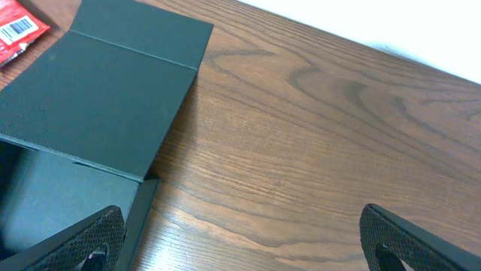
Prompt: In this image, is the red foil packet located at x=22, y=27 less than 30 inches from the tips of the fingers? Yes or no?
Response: Yes

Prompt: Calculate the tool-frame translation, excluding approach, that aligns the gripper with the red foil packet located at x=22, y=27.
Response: Left: 11.9 inches, up: 2.6 inches

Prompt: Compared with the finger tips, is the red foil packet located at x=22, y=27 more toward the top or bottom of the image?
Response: Top

